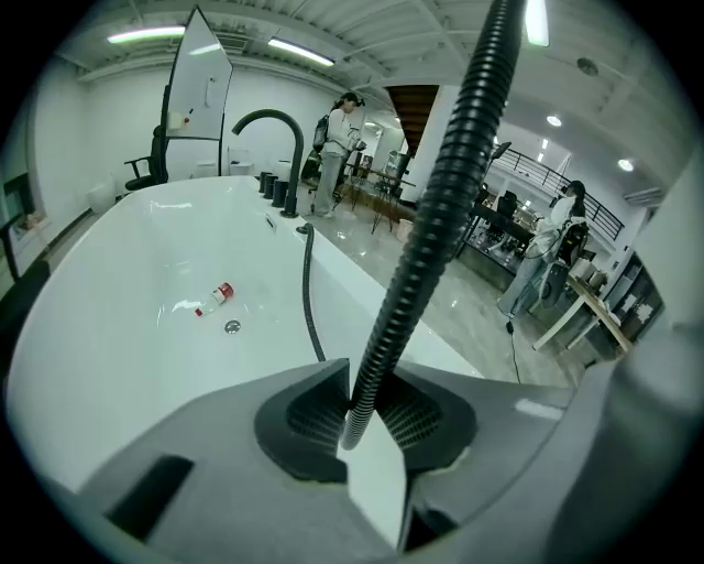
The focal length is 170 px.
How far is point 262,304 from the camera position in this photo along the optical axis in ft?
1.965

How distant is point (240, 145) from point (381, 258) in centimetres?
386.3

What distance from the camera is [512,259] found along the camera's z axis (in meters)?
1.688

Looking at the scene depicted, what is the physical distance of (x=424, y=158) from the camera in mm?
2473

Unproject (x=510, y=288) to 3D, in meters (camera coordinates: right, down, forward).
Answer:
(1.898, 0.105, 1.623)

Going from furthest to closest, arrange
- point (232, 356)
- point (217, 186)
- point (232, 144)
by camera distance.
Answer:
point (232, 144) → point (217, 186) → point (232, 356)

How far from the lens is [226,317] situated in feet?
2.015

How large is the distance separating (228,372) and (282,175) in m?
3.941

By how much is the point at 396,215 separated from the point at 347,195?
126.3cm

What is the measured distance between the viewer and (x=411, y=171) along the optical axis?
2625 millimetres

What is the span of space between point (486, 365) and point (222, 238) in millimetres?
1977

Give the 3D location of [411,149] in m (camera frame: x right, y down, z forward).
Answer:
(1.572, -3.753, 3.943)

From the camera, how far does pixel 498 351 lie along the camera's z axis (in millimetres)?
1159

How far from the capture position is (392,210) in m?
2.958

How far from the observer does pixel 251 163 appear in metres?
2.736

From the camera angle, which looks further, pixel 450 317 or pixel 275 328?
pixel 450 317

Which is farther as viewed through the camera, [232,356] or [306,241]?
[232,356]

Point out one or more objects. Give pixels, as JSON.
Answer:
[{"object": "hose", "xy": [424, 231]}]
